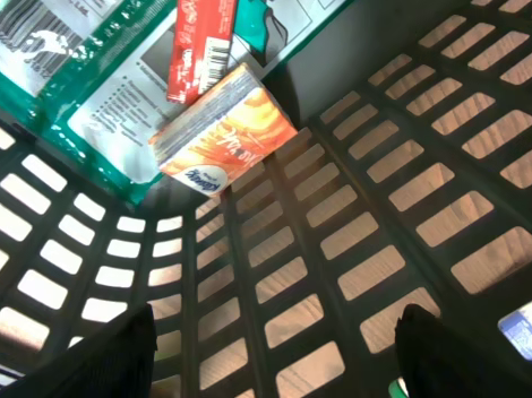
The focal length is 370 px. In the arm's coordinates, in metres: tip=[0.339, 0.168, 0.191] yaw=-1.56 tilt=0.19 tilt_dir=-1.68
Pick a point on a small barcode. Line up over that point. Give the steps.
Small barcode: pixel (33, 32)
Going straight down, the gripper lands at: (229, 150)
Offset right in the picture ~ -0.097 m
Offset up in the picture ~ 0.061 m
Picture right, in the arm's axes = (cos(yaw), sin(yaw)) = (cos(-1.56), sin(-1.56)) = (0.011, -1.000)
Picture up, in the arm's axes = (-sin(yaw), cos(yaw)) = (1.000, 0.011)
Move = offset right * picture right + offset up * picture up = -0.097 * (0.011, -1.000) + 0.061 * (1.000, 0.011) = (0.060, 0.098) m
Target = tip + move = (0.339, 0.168) + (0.060, 0.098) = (0.399, 0.266) m
Length of the move = sqrt(0.060**2 + 0.098**2) = 0.115 m
Already lined up (within 0.02 m)? 0.115 >= 0.02, so no
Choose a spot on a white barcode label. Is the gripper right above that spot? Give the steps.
White barcode label: pixel (216, 45)
Going straight down, the gripper lands at: (229, 150)
Offset right in the picture ~ -0.002 m
Offset up in the picture ~ 0.054 m
Picture right, in the arm's axes = (cos(yaw), sin(yaw)) = (cos(-1.56), sin(-1.56)) = (0.011, -1.000)
Picture up, in the arm's axes = (-sin(yaw), cos(yaw)) = (1.000, 0.011)
Move = offset right * picture right + offset up * picture up = -0.002 * (0.011, -1.000) + 0.054 * (1.000, 0.011) = (0.054, 0.003) m
Target = tip + move = (0.339, 0.168) + (0.054, 0.003) = (0.393, 0.171) m
Length of the move = sqrt(0.054**2 + 0.003**2) = 0.054 m
Lined up (within 0.02 m)? 0.054 >= 0.02, so no
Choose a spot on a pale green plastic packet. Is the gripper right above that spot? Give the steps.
Pale green plastic packet: pixel (50, 58)
Going straight down, the gripper lands at: (229, 150)
Offset right in the picture ~ -0.092 m
Offset up in the picture ~ 0.048 m
Picture right, in the arm's axes = (cos(yaw), sin(yaw)) = (cos(-1.56), sin(-1.56)) = (0.011, -1.000)
Picture up, in the arm's axes = (-sin(yaw), cos(yaw)) = (1.000, 0.011)
Move = offset right * picture right + offset up * picture up = -0.092 * (0.011, -1.000) + 0.048 * (1.000, 0.011) = (0.047, 0.093) m
Target = tip + move = (0.339, 0.168) + (0.047, 0.093) = (0.386, 0.261) m
Length of the move = sqrt(0.047**2 + 0.093**2) = 0.104 m
Lined up (within 0.02 m)? 0.104 >= 0.02, so no
